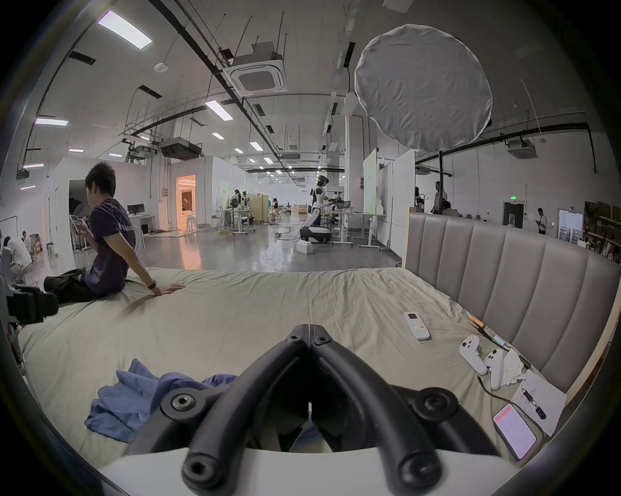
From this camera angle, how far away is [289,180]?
22.599 ft

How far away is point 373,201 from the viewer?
3.75 metres

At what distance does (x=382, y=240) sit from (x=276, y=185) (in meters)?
4.63

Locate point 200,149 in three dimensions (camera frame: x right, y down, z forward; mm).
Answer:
(-4438, -3998, 5854)

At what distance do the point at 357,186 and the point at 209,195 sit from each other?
5.40 metres

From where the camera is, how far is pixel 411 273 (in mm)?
926

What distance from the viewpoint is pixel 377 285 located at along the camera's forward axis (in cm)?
83.6

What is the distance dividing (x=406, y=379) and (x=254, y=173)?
762.4cm

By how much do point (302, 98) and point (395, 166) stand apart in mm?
4660

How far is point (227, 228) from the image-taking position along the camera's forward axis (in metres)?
5.93

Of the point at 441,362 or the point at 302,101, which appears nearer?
the point at 441,362

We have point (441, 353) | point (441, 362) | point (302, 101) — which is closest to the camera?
point (441, 362)

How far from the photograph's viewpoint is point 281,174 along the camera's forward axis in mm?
6804

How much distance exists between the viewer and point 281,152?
703.0 centimetres

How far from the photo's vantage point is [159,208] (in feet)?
17.76

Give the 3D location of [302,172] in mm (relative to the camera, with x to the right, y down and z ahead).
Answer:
(-316, -2949, 6730)

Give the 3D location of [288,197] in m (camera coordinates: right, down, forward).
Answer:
(-0.841, -1.928, 6.801)

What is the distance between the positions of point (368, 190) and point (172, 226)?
7222mm

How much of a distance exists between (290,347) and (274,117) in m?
7.76

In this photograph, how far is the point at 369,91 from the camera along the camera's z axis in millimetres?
816

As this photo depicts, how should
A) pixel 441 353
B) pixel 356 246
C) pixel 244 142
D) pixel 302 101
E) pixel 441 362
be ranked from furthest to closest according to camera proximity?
pixel 244 142, pixel 302 101, pixel 356 246, pixel 441 353, pixel 441 362

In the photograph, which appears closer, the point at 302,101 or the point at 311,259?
the point at 311,259

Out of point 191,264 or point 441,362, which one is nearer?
point 441,362
